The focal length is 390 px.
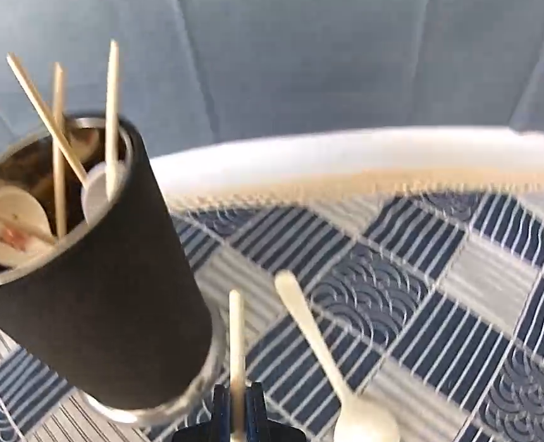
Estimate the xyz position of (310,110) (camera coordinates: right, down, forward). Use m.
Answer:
(0.039, -0.108, 0.371)

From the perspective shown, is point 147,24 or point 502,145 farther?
point 502,145

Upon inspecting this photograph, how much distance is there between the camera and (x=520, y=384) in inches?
8.70

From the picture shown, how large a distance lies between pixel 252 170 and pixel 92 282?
0.261 m

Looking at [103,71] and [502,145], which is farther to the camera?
[502,145]

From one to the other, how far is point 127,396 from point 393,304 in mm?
194

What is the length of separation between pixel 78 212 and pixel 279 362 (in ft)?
0.523

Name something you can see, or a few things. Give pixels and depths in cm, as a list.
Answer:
- round white disc [0, 245]: 17.0 cm
- black steel-lined cup [79, 285]: 12.9 cm

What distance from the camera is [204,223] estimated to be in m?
0.332

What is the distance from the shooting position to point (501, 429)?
0.663 ft

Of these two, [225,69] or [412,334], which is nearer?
[412,334]

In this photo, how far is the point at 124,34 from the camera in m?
0.283

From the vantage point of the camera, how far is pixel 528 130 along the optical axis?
39.2 cm

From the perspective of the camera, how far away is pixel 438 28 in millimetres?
305

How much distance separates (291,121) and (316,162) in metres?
0.047

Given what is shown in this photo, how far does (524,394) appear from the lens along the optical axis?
0.216 metres

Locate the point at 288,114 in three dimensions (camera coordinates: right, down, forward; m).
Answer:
(0.018, -0.104, 0.370)

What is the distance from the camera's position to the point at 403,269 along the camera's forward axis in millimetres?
292
